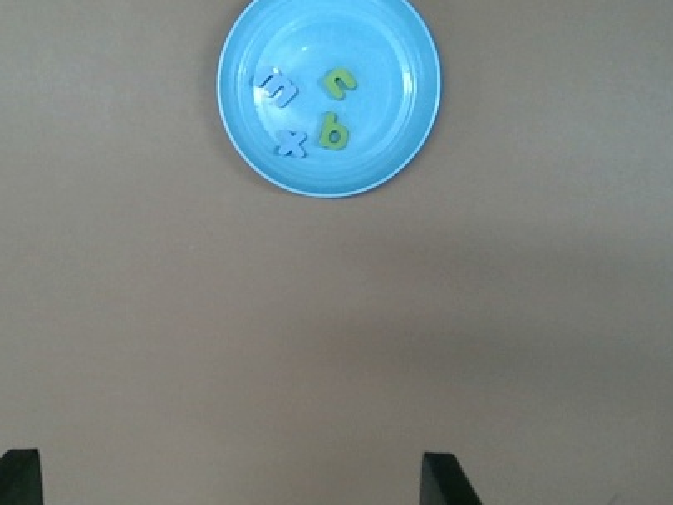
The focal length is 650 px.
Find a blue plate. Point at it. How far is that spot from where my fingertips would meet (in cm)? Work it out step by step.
Where the fingertips would meet: pixel (230, 489), depth ~ 16.4 cm
Blue plate: pixel (329, 73), depth ~ 59.3 cm
Forward = object depth - fingertip depth = 59.3 - 16.4 = 42.9 cm
Right of the fingertips ~ 6.4 cm
Down from the fingertips ~ -22.1 cm
Straight-line distance = sqrt(forward**2 + right**2 + down**2) = sqrt(42.9**2 + 6.4**2 + (-22.1)**2) = 48.7 cm
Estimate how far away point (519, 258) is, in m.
0.62
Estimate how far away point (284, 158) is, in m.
0.60
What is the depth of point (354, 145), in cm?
60.1
